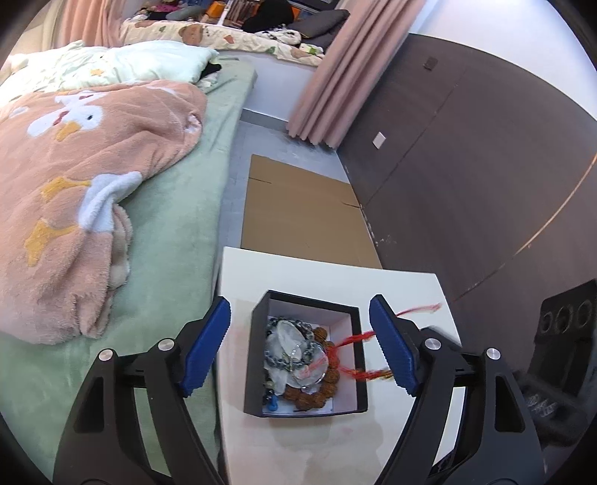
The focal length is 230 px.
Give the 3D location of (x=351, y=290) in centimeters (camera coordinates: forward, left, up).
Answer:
(33.2, -7.9, -7.6)

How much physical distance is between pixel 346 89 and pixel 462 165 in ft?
3.081

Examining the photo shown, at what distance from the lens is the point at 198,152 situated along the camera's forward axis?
39.5 cm

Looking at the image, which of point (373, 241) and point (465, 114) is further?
point (373, 241)

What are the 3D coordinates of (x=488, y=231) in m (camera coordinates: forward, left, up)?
(0.610, -0.674, 0.031)

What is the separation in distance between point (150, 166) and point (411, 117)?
1.261 m

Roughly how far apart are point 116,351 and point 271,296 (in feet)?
0.580

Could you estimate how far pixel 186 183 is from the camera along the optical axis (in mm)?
333

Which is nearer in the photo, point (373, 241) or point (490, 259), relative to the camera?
point (490, 259)

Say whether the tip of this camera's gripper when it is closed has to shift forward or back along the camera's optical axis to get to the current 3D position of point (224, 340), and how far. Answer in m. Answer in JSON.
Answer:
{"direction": "forward", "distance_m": 0.083}

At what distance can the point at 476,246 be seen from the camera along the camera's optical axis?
2.132ft

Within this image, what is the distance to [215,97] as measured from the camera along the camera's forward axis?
1.932ft

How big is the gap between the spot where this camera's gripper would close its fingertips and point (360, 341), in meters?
0.131

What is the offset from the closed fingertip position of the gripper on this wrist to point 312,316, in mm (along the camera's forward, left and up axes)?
(115, -15, -51)

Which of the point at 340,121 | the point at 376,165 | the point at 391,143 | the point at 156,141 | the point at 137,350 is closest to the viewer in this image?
the point at 137,350

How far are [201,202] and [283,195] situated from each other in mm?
844

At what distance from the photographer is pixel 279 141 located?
59.85 inches

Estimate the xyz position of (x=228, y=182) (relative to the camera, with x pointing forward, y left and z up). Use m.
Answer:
(1.048, 0.337, 0.273)

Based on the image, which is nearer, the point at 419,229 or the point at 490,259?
the point at 490,259

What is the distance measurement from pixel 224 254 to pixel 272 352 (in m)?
0.138

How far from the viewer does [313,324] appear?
258 mm

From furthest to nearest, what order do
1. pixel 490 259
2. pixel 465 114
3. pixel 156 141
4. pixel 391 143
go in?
pixel 391 143
pixel 465 114
pixel 490 259
pixel 156 141

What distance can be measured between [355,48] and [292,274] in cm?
148.1

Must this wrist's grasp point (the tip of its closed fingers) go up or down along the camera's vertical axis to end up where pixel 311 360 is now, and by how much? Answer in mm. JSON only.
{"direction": "down", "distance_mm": 87}

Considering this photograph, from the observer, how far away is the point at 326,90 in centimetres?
126.9

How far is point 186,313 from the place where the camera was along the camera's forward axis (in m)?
0.217

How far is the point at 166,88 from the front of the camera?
36.1 cm
